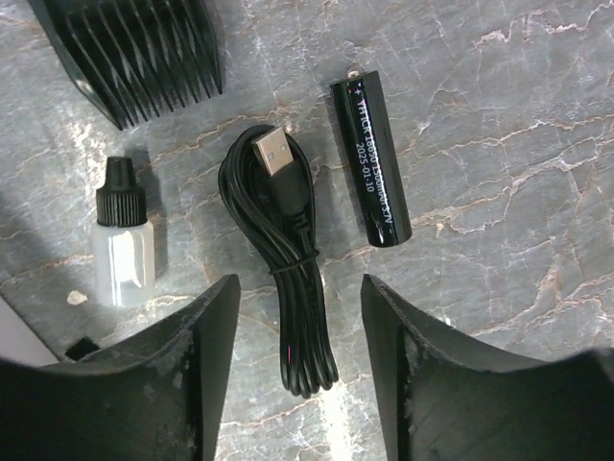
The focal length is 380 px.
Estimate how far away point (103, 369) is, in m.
0.061
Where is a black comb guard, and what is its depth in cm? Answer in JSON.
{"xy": [134, 48], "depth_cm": 11.9}
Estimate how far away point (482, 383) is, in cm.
4.9
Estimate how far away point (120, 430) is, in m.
0.057
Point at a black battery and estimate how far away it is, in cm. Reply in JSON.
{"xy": [371, 163], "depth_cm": 13.7}
